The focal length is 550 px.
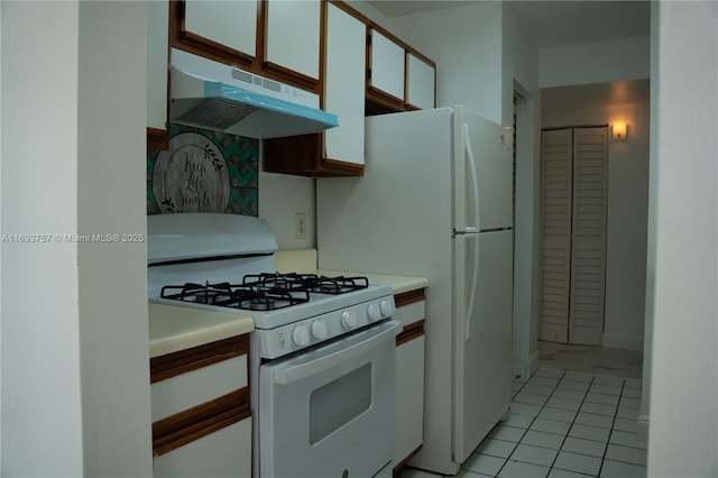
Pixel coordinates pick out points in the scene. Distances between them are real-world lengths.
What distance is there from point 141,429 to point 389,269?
164 centimetres

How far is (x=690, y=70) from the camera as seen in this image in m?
0.63

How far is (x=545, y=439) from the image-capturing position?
2838mm

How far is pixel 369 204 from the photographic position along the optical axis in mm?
2578

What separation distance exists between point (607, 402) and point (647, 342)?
643 millimetres

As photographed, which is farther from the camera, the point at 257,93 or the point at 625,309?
the point at 625,309

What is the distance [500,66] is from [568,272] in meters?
2.35

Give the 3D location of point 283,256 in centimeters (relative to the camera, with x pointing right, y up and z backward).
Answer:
(-34, -8, -250)

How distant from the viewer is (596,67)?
4.05 metres

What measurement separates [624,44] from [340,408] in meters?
3.56

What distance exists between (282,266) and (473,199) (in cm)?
92

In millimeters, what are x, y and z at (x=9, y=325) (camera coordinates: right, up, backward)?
(-680, -169, -1067)

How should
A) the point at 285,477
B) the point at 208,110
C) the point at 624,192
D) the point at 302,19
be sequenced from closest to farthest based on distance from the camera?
the point at 285,477 < the point at 208,110 < the point at 302,19 < the point at 624,192

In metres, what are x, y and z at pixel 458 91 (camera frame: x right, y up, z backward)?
(0.61, 0.91, -3.40)

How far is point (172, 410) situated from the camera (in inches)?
48.0

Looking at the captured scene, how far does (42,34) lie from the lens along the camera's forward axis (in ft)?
3.10

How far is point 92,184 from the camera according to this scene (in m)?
0.90

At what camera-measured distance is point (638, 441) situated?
9.26 feet

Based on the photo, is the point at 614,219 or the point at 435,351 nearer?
the point at 435,351

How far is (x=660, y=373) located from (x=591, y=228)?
4548 millimetres

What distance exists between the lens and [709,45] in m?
0.62

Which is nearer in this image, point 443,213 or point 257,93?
point 257,93

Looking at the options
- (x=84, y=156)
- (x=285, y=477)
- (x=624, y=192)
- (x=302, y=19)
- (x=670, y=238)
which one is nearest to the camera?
(x=670, y=238)
